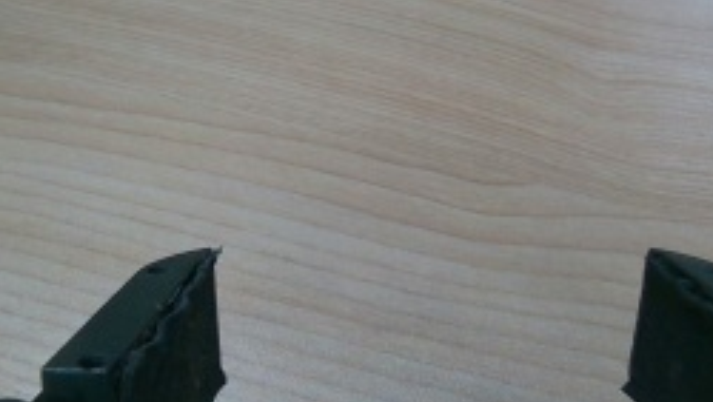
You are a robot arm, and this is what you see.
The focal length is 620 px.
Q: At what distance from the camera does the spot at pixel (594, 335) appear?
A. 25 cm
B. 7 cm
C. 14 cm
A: C
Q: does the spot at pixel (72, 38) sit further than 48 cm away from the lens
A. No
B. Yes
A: A
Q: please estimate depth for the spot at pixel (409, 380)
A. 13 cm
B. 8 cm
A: A
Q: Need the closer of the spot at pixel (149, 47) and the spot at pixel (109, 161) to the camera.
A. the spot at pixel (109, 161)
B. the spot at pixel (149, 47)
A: A
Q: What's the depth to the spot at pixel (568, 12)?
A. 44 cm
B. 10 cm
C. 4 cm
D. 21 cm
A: D
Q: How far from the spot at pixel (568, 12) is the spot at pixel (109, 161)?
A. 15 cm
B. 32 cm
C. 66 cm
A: A
